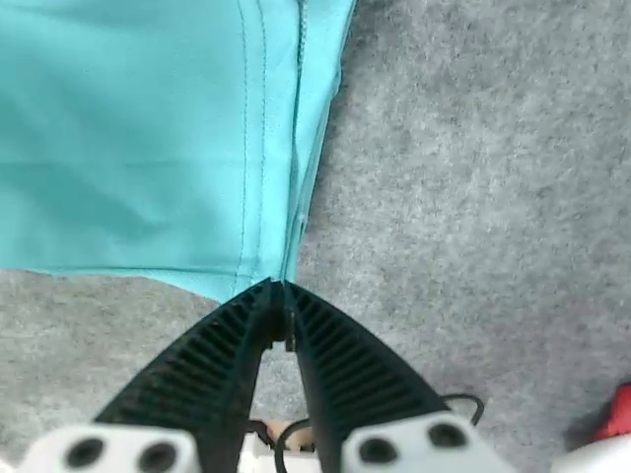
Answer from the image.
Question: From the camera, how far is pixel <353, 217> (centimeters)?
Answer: 21.5 cm

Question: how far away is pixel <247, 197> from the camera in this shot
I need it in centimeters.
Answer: 18.8 cm

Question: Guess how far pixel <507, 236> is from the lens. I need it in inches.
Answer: 8.5 in

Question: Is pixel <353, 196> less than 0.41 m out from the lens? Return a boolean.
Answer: true

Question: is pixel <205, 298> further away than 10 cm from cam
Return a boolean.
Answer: true

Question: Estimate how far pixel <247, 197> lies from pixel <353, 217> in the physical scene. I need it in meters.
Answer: 0.055 m

